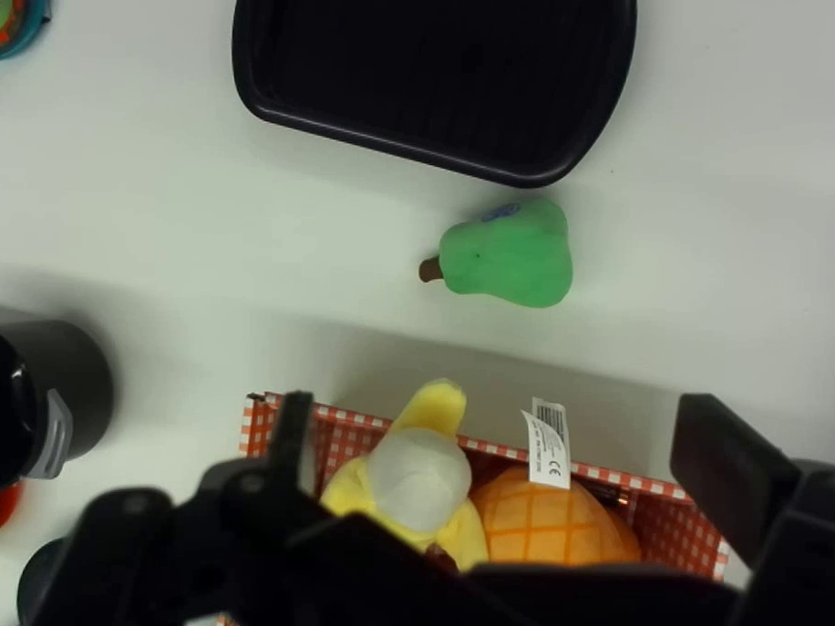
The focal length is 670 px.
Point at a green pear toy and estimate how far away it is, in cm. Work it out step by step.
Position in the image: (510, 255)
Endpoints: (439, 252), (569, 252)
Apparent span = 569 - 439 = 130 px
Physical span ~ 7.9 cm
Depth = focal length * physical span / apparent span = 670 * 7.9 / 130 = 40.7 cm
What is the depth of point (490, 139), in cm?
42.5
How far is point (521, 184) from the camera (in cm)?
41.5
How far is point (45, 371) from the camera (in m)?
0.437
